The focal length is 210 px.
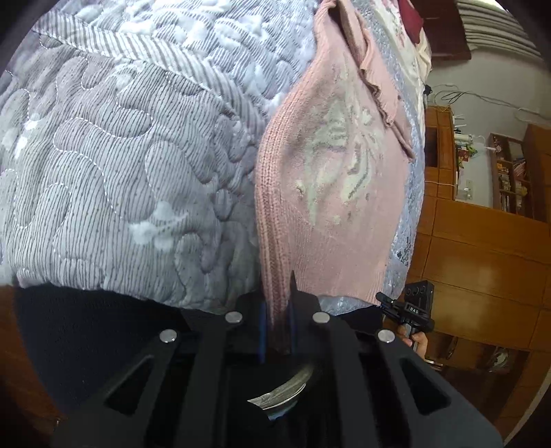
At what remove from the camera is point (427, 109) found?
1701 mm

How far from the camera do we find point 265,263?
10.0 centimetres

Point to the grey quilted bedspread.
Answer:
(121, 165)

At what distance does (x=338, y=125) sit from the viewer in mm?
196

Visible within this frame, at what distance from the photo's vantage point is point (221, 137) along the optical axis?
0.327 feet

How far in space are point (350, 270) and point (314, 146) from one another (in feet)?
0.60

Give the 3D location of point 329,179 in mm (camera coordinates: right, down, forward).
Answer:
(51, -46, 200)

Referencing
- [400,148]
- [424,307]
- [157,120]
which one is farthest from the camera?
[400,148]

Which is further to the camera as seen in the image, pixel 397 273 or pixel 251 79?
pixel 397 273

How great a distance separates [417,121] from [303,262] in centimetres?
89.5

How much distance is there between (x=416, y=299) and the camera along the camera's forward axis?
414mm

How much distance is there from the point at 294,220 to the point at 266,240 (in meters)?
0.07

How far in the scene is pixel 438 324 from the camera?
121.0 cm

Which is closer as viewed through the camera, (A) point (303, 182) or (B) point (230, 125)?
(B) point (230, 125)

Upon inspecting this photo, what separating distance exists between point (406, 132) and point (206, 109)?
551mm

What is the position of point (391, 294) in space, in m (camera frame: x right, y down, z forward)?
(0.349, 0.205, 0.552)

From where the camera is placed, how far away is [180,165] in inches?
3.33

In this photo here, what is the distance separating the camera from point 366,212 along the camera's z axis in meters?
0.28
